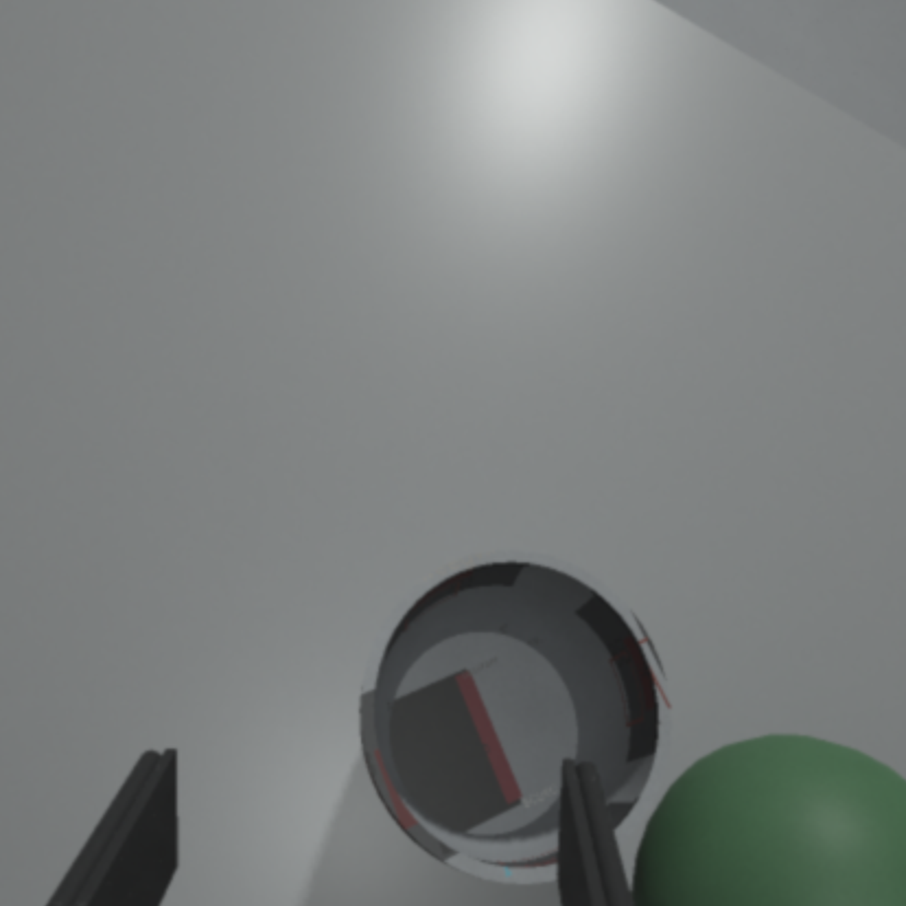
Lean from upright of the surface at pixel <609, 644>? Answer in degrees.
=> 4
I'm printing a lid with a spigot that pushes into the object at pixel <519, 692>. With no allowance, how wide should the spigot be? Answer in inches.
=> 2
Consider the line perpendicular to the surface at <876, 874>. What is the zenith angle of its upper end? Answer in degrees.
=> 12
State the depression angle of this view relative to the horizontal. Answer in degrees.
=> 66
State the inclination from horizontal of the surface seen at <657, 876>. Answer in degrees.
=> 78
